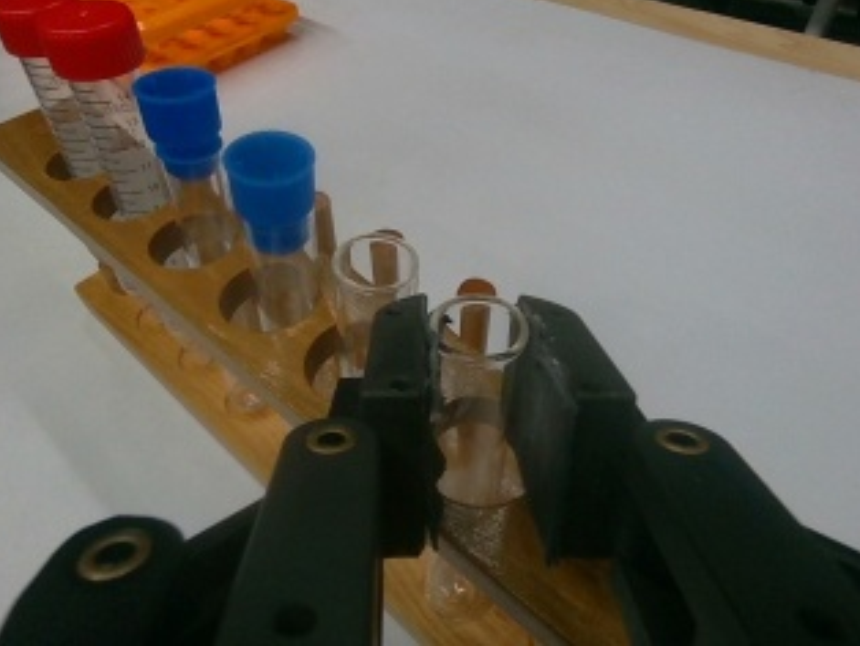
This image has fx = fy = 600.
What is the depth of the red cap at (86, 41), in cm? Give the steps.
True size ≈ 2.0 cm
Edge pixels: (47, 55), (135, 25)
Size in pixels = √((135 - 47)² + (55 - 25)²) = 93 px
Depth = focal length · true size / size in pixels = 600 · 2.0 / 93 = 12.9 cm
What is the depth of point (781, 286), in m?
0.244
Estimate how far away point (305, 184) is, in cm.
8.9
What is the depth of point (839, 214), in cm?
27.0
